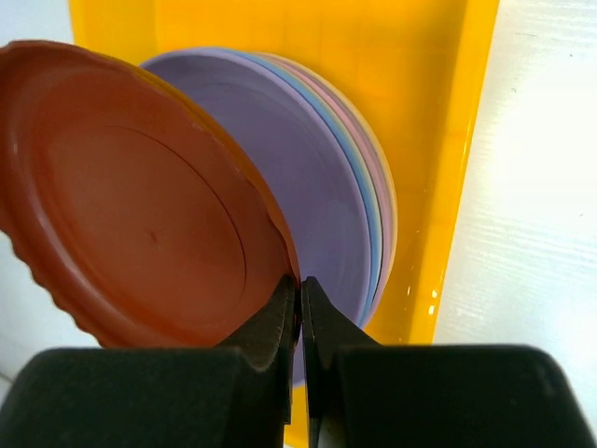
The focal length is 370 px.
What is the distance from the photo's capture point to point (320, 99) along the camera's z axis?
0.541 feet

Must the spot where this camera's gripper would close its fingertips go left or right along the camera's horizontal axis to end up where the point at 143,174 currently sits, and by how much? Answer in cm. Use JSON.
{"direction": "left", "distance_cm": 6.6}

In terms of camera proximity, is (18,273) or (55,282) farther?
(18,273)

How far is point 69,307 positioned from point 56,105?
0.110m

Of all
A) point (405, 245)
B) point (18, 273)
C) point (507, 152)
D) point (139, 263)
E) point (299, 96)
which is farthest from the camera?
point (18, 273)

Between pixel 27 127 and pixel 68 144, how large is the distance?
0.019 m

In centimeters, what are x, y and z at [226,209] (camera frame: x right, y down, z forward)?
(-3.1, -0.8, 14.6)

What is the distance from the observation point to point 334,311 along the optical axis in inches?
4.01

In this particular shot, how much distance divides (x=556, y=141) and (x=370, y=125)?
0.102 m

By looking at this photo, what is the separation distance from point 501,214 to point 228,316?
0.166m

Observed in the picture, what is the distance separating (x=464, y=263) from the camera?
0.233 m

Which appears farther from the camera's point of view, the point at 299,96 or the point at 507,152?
the point at 507,152

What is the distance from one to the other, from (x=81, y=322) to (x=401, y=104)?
22.2 centimetres

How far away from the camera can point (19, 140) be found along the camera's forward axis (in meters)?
0.166

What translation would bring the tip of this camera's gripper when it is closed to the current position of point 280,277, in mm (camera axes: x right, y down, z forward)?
(-7, -2, -1)

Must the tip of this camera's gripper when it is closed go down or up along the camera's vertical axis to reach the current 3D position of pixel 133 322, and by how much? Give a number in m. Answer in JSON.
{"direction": "down", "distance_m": 0.030}

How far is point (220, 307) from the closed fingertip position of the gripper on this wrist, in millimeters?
48

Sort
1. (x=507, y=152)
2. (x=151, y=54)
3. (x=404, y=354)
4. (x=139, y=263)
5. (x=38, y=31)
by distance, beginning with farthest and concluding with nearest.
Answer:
(x=38, y=31)
(x=151, y=54)
(x=507, y=152)
(x=139, y=263)
(x=404, y=354)

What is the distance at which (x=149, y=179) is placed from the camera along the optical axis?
0.510 ft

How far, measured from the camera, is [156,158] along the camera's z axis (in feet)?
0.484

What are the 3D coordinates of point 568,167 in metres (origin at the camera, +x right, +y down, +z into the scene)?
(0.142, -0.033, 0.196)

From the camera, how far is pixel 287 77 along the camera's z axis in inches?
6.46

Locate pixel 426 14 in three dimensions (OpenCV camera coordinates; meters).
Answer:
(0.067, -0.118, 0.200)

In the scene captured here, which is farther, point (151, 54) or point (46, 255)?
point (151, 54)

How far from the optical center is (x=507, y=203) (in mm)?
213

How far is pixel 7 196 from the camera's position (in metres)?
0.179

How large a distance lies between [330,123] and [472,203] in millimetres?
112
